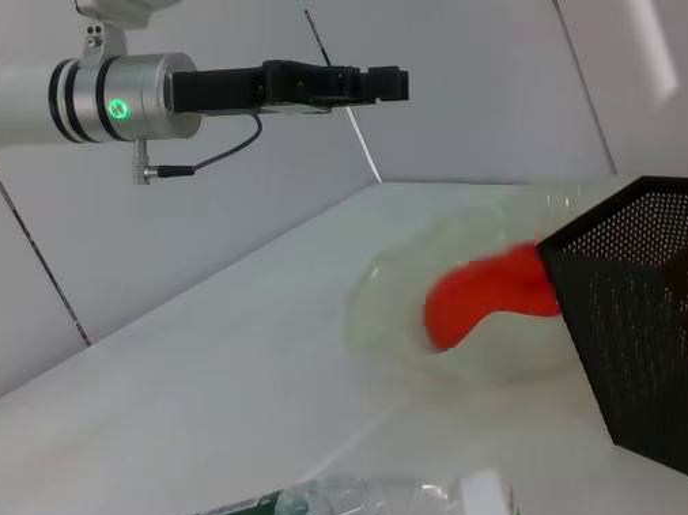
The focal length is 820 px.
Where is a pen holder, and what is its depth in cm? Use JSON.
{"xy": [677, 345], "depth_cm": 32.6}
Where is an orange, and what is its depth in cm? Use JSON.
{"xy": [483, 294], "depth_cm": 52.2}
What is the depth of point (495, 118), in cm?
82.5
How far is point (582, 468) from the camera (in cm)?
39.7
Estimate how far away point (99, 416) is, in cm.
71.5
